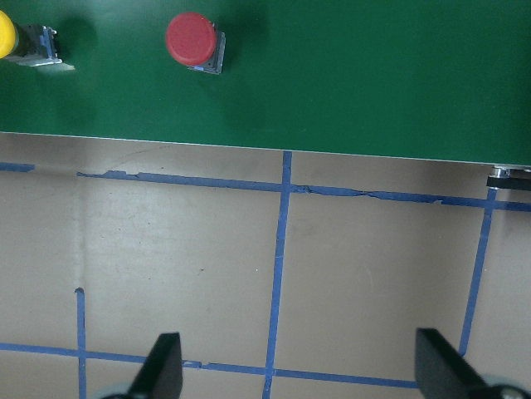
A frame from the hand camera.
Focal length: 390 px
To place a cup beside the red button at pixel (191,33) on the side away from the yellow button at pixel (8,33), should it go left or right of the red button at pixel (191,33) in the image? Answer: Right
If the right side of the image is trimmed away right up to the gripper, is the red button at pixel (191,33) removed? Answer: No
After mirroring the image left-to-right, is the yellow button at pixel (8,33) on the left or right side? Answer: Right
